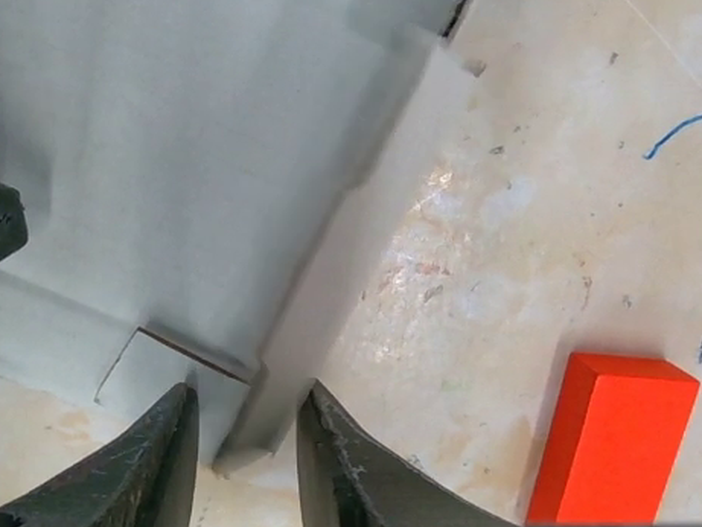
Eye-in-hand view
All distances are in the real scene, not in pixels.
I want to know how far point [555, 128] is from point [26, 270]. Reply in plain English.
My estimate is 12 centimetres.
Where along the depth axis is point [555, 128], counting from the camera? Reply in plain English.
The depth is 15 centimetres.
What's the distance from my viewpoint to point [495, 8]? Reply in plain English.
Roughly 14 centimetres.
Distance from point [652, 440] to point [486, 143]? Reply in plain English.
Estimated: 8 centimetres.
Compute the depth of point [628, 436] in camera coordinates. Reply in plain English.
Roughly 16 centimetres.
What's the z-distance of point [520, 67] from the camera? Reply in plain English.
Somewhere near 14 centimetres.
